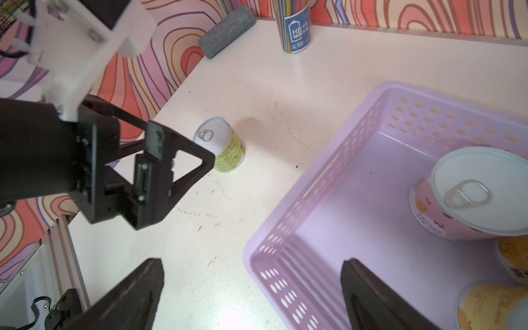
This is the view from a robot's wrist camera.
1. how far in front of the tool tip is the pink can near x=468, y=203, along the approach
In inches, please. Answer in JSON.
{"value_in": 2.9}
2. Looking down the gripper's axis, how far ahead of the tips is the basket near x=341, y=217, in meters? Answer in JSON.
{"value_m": 0.134}
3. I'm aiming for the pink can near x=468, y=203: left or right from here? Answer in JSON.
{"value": "right"}
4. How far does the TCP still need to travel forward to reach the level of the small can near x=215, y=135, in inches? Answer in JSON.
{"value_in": 9.4}
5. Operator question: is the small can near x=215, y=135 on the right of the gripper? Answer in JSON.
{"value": false}
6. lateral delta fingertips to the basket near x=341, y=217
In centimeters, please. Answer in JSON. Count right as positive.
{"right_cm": 11.8}
